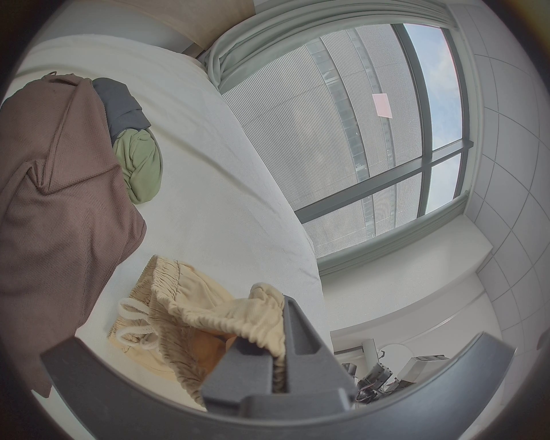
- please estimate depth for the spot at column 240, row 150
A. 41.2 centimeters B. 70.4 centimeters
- B.
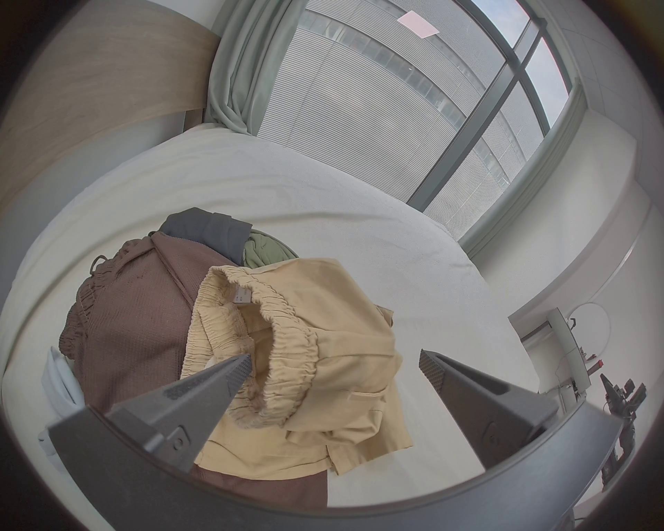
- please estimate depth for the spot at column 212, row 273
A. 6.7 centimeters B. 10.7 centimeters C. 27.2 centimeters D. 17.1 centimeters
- D.
